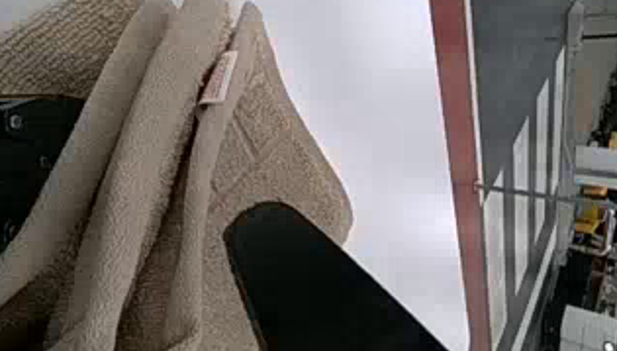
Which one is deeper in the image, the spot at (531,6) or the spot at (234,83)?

the spot at (531,6)

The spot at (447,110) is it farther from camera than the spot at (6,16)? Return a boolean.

True

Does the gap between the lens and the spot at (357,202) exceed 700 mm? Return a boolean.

False

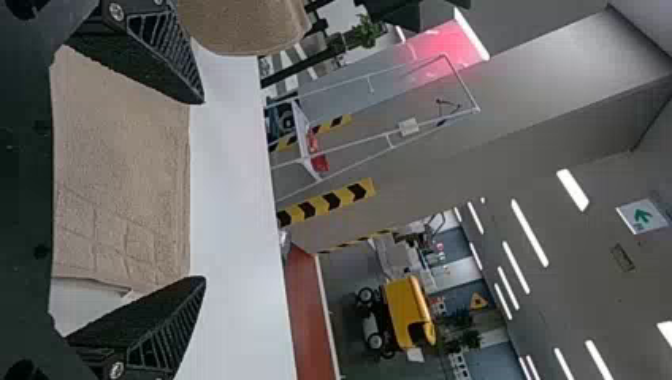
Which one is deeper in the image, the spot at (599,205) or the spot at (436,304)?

the spot at (436,304)

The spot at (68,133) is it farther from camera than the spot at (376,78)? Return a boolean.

False

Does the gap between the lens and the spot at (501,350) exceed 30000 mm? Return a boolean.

False

